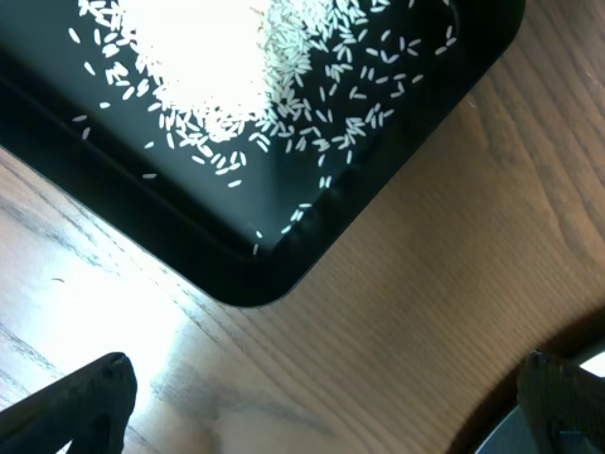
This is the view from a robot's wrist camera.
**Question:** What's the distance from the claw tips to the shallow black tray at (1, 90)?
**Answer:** It measures 19 cm.

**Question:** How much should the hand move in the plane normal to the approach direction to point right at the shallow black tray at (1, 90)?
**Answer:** You'd move 14 cm left and 5 cm up.

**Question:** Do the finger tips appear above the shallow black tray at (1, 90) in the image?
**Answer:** No.

